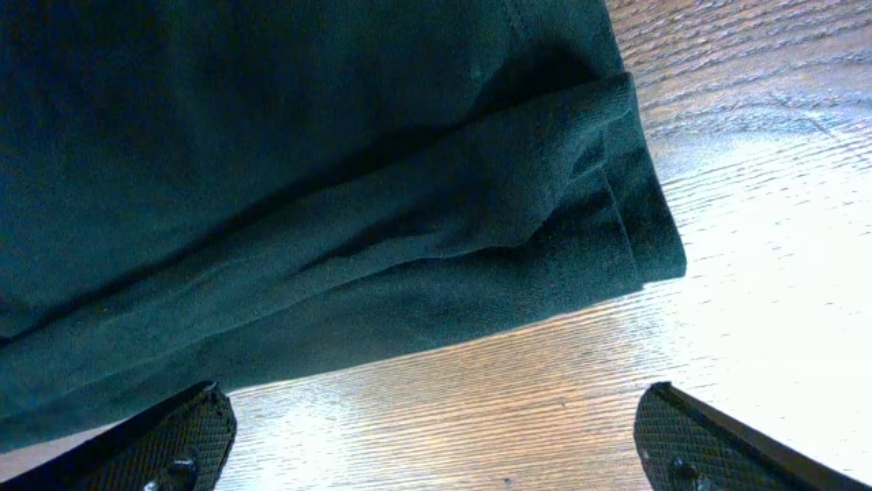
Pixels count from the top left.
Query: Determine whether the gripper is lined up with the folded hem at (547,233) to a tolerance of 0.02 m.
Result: No.
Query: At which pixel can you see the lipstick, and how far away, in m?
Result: No lipstick in this image.
